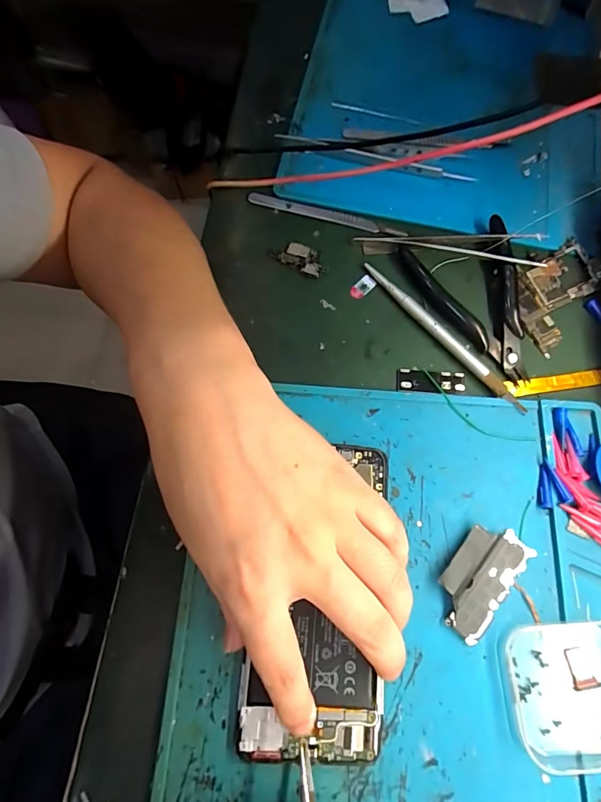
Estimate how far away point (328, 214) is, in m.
0.303
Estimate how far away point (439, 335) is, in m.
0.275
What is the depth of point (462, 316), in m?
0.268
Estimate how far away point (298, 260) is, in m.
0.292
